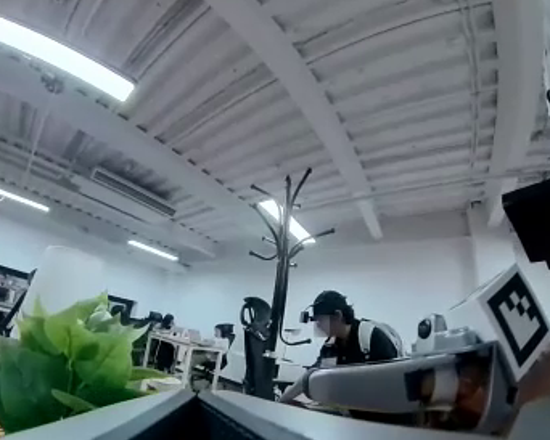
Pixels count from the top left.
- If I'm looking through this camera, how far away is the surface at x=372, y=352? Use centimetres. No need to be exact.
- Its depth is about 124 centimetres.
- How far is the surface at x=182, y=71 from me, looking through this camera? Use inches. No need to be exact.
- I'd say 74 inches.
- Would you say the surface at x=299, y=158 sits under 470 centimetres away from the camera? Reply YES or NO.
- YES
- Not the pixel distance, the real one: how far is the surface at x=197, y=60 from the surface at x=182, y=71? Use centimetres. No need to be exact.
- Roughly 17 centimetres in a straight line.
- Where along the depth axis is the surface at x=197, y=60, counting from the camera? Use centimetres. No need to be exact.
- Roughly 180 centimetres.
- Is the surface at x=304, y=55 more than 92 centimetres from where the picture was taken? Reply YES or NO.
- YES
